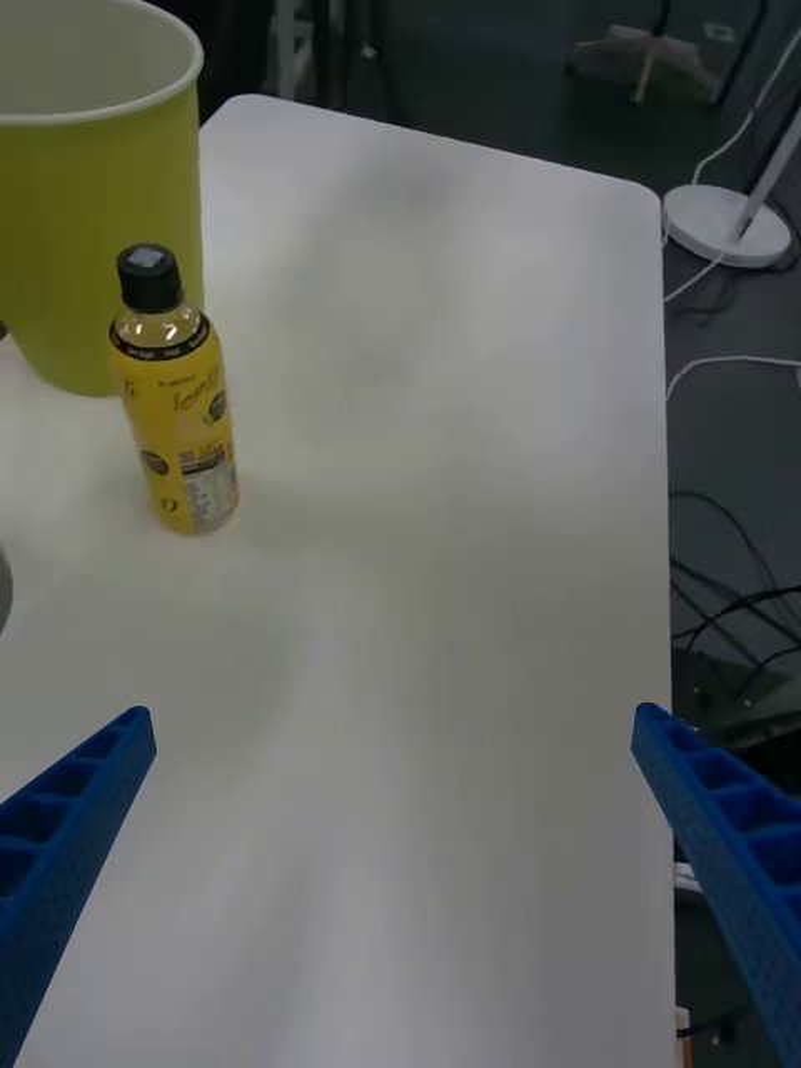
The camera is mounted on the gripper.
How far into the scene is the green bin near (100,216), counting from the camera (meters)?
I'd say 0.421 meters.

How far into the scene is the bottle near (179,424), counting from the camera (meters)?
I'd say 0.389 meters.

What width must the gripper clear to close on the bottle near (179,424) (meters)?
I'd say 0.060 meters.

